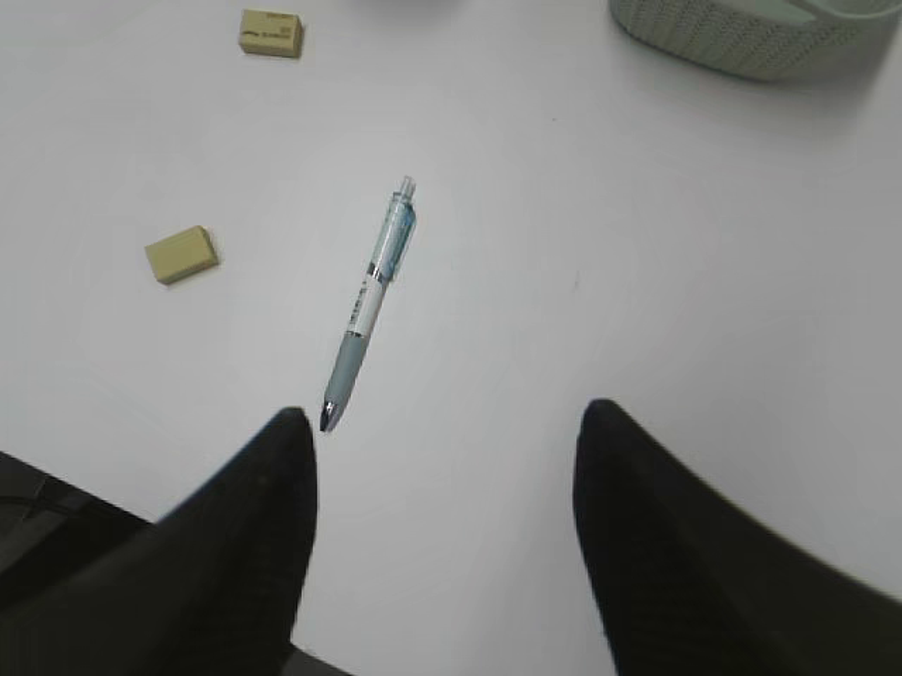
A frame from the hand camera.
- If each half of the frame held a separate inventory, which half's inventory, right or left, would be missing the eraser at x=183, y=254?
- Right.
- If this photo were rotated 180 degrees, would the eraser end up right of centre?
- Yes.
